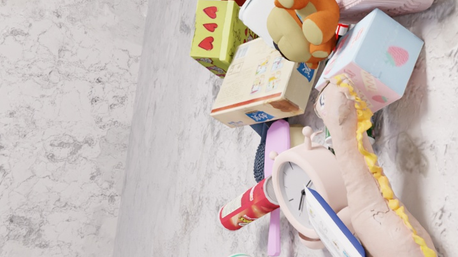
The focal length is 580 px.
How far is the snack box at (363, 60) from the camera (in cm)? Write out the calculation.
Edges: (411, 31), (371, 111)
Actual size parallel to the image plane: about 11.2 cm
Size in the image = sqrt((411 - 371)^2 + (111 - 31)^2) = 89 px
Distance from the camera = focal length * actual size / size in the image = 580 * 11.2 / 89 = 73.0 cm
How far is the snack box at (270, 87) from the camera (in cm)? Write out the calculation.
Edges: (263, 40), (226, 125)
Actual size parallel to the image plane: about 16.0 cm
Size in the image = sqrt((263 - 226)^2 + (125 - 40)^2) = 93 px
Distance from the camera = focal length * actual size / size in the image = 580 * 16.0 / 93 = 99.8 cm
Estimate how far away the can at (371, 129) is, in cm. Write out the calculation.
Edges: (329, 58), (374, 143)
Actual size parallel to the image plane: about 13.4 cm
Size in the image = sqrt((374 - 329)^2 + (143 - 58)^2) = 96 px
Distance from the camera = focal length * actual size / size in the image = 580 * 13.4 / 96 = 81.0 cm
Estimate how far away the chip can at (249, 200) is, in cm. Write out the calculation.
Edges: (220, 222), (274, 191)
Actual size parallel to the image plane: about 10.4 cm
Size in the image = sqrt((274 - 220)^2 + (222 - 191)^2) = 62 px
Distance from the camera = focal length * actual size / size in the image = 580 * 10.4 / 62 = 97.3 cm
